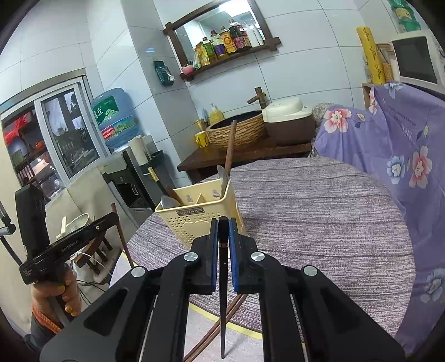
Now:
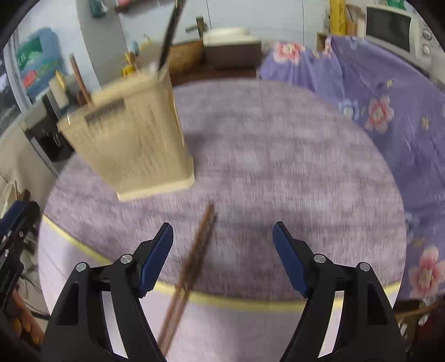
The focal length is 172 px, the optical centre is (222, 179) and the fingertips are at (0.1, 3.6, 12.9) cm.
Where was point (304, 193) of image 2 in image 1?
[322, 266]
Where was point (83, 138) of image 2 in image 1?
[174, 220]
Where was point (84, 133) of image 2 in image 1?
[175, 218]
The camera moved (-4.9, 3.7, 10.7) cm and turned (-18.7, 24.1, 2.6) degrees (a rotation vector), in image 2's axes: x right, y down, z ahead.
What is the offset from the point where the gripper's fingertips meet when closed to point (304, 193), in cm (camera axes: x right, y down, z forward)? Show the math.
Match in image 1: (322, 266)
Lens distortion: too large to triangulate
Depth by eye: about 20.7 cm
Right of the camera: about 10.8 cm
Down from the camera: about 1.8 cm
From the fingertips = (right, down, depth) - fingertips = (10.8, 1.8, 20.7) - (0.1, 3.6, 12.9) = (10.7, -1.8, 7.8) cm
Would the fingertips close on that exact spot? no
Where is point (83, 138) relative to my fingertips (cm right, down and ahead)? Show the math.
Match in image 1: (174, 220)
Lens distortion: too large to triangulate
Depth by eye: about 14.0 cm
Right of the camera: about -15.5 cm
Down from the camera: about -4.6 cm
From the fingertips = (right, down, depth) - fingertips = (-15.5, -4.6, 14.0) - (0.1, 3.6, 12.9) = (-15.6, -8.2, 1.1) cm
Would the fingertips close on that exact spot? no
